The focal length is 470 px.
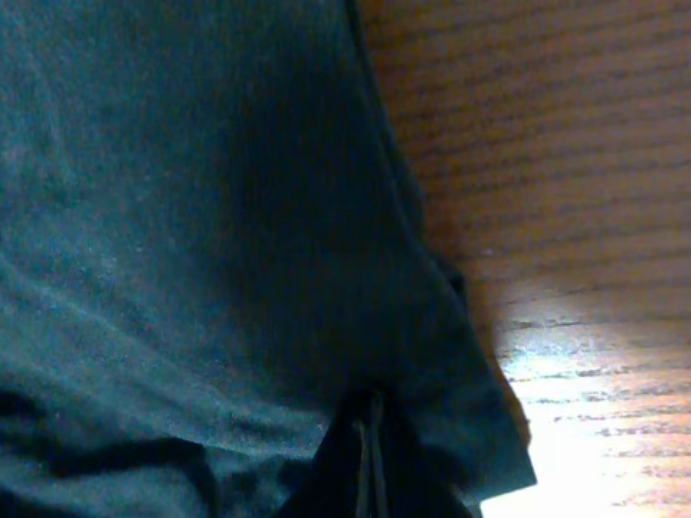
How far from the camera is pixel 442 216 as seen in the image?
0.276ft

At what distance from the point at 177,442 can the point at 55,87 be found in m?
0.08

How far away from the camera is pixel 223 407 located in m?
0.11

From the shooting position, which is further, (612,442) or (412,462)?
(612,442)

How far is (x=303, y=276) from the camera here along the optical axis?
9.1 cm

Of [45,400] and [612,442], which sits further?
[45,400]

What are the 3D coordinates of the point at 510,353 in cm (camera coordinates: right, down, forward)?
(3.2, 1.8, 9.0)

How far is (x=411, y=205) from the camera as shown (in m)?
0.08

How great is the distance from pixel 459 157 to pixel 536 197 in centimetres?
1.5

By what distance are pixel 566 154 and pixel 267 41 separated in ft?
0.17

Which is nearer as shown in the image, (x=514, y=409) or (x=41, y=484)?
(x=514, y=409)

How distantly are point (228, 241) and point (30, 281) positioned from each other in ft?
0.17

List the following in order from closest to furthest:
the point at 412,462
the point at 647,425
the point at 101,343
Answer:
the point at 412,462 < the point at 647,425 < the point at 101,343

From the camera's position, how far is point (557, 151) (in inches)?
3.00

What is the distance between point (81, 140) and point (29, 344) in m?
0.06

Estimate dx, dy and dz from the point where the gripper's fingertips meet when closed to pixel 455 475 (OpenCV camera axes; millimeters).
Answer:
(20, 12, 4)

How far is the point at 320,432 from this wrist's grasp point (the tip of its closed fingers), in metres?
0.01

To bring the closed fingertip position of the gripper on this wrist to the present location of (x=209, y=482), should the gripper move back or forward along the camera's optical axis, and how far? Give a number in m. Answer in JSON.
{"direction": "forward", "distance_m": 0.025}

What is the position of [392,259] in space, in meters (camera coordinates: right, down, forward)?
(0.009, 0.000, 0.086)

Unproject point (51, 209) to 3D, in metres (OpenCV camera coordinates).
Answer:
(-0.061, -0.010, 0.099)

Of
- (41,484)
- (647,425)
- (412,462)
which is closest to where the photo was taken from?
(412,462)

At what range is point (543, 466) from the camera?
9.6 cm

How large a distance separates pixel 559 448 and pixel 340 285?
5.6 cm

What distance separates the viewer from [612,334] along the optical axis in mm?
84

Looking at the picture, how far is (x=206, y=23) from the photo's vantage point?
7.8 centimetres

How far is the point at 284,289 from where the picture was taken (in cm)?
9.3

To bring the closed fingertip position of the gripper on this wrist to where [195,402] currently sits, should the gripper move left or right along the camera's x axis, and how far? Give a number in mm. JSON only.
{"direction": "left", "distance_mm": 38}
